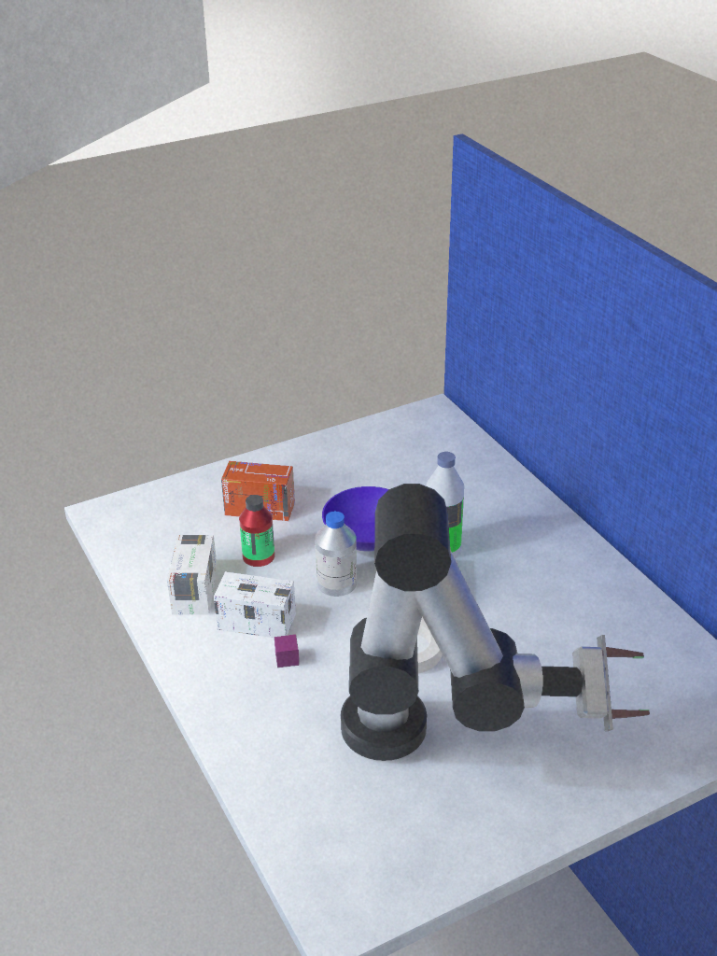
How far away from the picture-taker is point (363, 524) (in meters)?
2.160

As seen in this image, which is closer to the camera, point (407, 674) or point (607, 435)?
point (407, 674)

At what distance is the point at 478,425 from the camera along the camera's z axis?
244.4 cm

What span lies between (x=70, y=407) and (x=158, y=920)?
213.3cm

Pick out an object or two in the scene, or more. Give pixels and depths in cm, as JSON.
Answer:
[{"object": "cube", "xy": [287, 651], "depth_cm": 185.6}]

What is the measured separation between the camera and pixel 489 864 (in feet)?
5.178

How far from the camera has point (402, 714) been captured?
171.6 cm

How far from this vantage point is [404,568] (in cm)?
151.4

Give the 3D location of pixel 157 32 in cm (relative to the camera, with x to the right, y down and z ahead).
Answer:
(-110.9, -245.7, 654.1)

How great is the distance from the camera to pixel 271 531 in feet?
6.720

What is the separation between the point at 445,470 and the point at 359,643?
42.6 cm

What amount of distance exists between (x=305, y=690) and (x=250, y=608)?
16.4 centimetres

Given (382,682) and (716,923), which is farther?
(716,923)

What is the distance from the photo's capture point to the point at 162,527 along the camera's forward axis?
2166mm

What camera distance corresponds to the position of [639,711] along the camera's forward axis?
66.21 inches

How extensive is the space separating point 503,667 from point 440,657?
27.9 centimetres

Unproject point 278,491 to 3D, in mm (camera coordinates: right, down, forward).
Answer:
(-144, 24, 2137)

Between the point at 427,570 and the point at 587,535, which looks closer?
the point at 427,570
